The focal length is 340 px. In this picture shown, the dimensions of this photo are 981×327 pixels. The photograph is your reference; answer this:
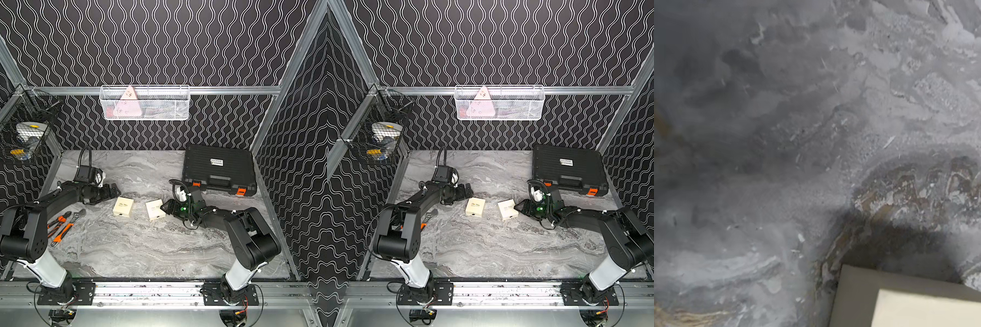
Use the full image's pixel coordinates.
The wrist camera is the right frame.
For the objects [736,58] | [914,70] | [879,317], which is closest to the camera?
[879,317]

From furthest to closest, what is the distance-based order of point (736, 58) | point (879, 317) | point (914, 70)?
point (914, 70)
point (736, 58)
point (879, 317)

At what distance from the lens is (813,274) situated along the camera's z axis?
0.500 feet

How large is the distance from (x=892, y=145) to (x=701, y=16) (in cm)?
9.7

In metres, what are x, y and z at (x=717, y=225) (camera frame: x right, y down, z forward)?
(-0.039, 0.024, 0.140)

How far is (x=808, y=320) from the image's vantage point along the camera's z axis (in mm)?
151

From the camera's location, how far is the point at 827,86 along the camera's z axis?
15.6 centimetres

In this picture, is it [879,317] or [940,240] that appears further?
[940,240]

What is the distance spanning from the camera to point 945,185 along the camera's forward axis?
176 mm

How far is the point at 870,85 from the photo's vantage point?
0.163m

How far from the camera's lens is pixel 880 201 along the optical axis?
16.3 cm

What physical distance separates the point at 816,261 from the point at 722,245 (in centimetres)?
4.1

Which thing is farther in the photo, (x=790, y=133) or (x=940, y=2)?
(x=940, y=2)

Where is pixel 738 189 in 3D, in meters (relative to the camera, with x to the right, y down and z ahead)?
(-0.031, 0.010, 0.143)

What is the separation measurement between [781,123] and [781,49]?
0.029m

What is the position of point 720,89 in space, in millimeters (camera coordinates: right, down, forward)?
(-37, -27, 142)

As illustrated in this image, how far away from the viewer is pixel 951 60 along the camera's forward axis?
0.583ft

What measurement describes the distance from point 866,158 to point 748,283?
0.244 feet

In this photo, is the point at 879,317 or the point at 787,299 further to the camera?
the point at 787,299

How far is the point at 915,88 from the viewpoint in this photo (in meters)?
0.170

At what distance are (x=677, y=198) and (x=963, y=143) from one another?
14.2 cm

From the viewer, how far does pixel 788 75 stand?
15.0 cm

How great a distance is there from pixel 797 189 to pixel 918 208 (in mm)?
64
